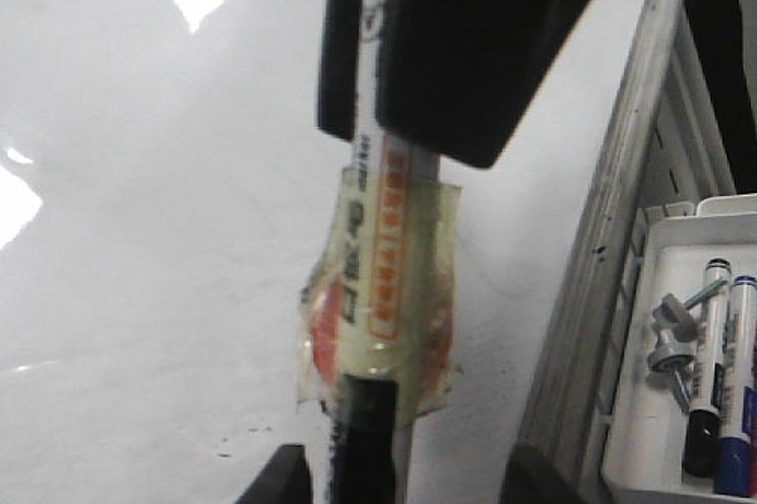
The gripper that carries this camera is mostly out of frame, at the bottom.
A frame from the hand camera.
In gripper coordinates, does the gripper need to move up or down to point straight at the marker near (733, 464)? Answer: In the tool frame, the vertical direction toward the marker near (733, 464) is down.
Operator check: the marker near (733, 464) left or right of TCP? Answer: With the gripper as reference, the marker near (733, 464) sits to the right.
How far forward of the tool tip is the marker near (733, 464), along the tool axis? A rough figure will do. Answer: The remaining forward travel before the fingers are even with the marker near (733, 464) is 21 cm.
